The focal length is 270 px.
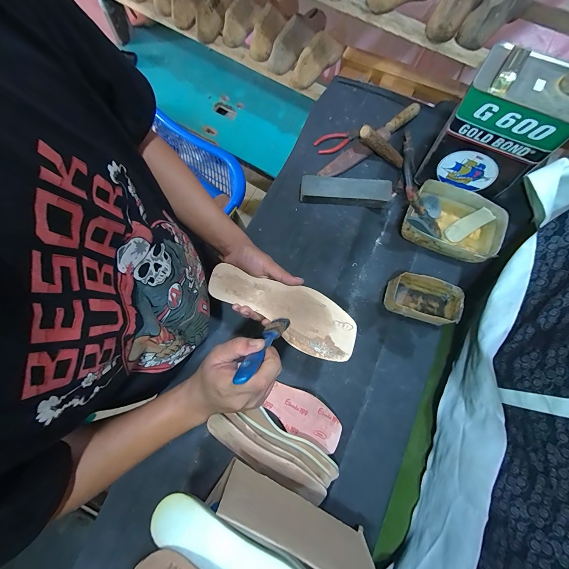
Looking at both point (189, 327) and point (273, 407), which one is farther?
point (273, 407)

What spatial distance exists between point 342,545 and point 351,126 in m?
0.803

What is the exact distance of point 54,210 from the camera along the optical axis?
0.653ft

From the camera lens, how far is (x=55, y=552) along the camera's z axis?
2.136 feet

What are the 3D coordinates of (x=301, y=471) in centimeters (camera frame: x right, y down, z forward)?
(2.9, 32.0, 46.5)

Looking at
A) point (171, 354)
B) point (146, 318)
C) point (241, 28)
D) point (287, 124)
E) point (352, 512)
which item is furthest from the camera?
point (287, 124)

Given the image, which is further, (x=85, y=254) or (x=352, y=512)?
(x=352, y=512)

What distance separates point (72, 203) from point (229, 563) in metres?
0.393

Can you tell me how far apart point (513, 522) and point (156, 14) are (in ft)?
4.664

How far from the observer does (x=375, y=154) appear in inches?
25.08

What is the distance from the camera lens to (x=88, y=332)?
0.745 feet

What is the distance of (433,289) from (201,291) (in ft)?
1.461

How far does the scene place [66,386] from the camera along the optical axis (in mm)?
222

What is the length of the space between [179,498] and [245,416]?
17.3cm

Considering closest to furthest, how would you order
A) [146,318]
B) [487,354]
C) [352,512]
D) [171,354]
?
[146,318]
[171,354]
[352,512]
[487,354]

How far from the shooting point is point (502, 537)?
1.527 feet

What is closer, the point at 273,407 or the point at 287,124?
the point at 273,407

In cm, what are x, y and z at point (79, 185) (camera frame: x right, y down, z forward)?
(-16.1, -7.8, 21.4)

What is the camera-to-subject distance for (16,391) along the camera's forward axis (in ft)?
0.605

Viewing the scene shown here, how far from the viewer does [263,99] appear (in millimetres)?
1019

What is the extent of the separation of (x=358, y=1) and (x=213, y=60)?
77.1 cm

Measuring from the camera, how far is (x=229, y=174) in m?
0.959

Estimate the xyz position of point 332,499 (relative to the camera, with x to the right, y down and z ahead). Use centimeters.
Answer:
(8.5, 38.1, 48.1)
